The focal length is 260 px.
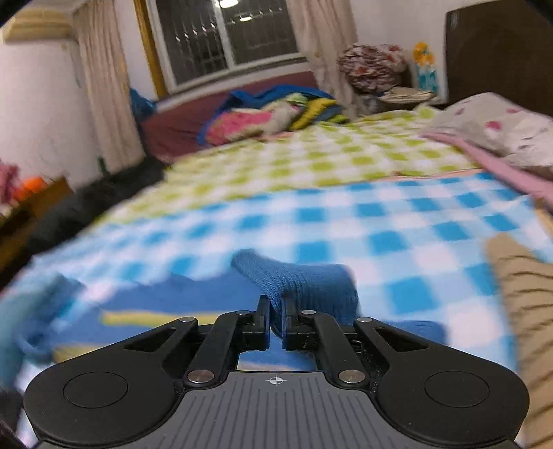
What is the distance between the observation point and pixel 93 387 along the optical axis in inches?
1.59

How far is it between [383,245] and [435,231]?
0.308 ft

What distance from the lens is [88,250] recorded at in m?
0.528

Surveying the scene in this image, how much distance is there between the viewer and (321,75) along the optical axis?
159.8cm

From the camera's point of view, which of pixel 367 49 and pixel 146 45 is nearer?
pixel 367 49

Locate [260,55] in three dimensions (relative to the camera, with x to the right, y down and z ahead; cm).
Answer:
(-15.5, -154.8, 176.4)

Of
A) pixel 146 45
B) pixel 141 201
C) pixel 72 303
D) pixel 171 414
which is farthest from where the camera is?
pixel 146 45

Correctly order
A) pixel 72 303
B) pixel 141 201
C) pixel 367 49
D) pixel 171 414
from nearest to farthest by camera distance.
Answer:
pixel 171 414 → pixel 72 303 → pixel 141 201 → pixel 367 49

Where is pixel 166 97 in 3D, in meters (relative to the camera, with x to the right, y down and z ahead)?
(-0.989, -1.232, 1.844)

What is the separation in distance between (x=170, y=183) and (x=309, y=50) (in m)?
1.496

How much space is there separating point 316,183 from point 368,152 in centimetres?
22.4

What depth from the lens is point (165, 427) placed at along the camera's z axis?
36mm

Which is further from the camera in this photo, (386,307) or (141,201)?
(141,201)

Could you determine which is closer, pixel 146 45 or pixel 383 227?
pixel 383 227

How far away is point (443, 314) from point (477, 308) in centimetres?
4.6

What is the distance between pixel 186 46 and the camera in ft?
5.643

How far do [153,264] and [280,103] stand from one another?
1439 millimetres

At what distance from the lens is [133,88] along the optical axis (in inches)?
69.28

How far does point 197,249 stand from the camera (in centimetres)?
43.2

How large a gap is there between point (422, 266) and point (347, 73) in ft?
5.514

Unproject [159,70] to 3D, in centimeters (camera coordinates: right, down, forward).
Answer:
(-109.2, -151.4, 176.8)

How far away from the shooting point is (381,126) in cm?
87.2

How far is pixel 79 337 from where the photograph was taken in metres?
0.254
